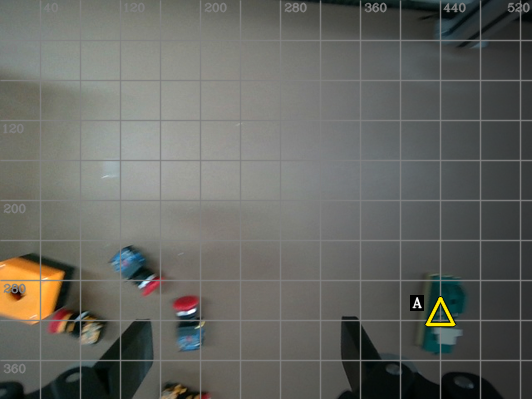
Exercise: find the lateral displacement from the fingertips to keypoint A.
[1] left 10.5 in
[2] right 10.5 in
2

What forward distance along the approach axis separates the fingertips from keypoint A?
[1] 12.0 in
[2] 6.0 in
1

